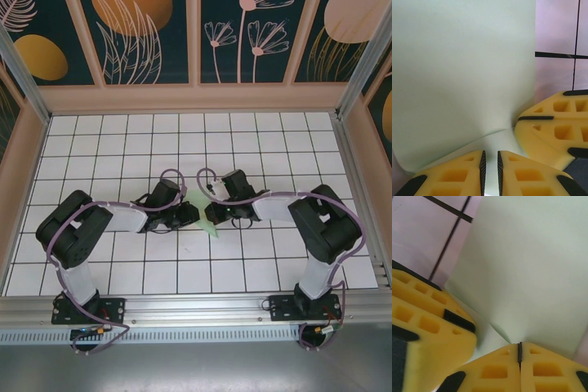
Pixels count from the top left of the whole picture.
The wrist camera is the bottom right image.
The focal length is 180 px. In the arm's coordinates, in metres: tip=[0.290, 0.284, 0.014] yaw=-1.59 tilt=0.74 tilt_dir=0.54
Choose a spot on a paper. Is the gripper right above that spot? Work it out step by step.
Paper: pixel (552, 260)
Spot straight below the gripper: (524, 351)
Offset right in the image ~ 0.019 m
Offset up in the image ~ 0.049 m
Image right, in the arm's axes = (cos(yaw), sin(yaw)) = (cos(-1.59), sin(-1.59)) = (-0.019, -1.000)
Image up, in the arm's axes = (-sin(yaw), cos(yaw)) = (1.000, -0.019)
Move = offset right * image right + offset up * image up = 0.019 * (-0.019, -1.000) + 0.049 * (1.000, -0.019) = (0.049, -0.020) m
Target = tip + move = (0.290, 0.284) + (0.049, -0.020) = (0.339, 0.264) m
Length of the move = sqrt(0.049**2 + (-0.020)**2) = 0.053 m
Lined up (within 0.02 m)? 0.053 >= 0.02, so no
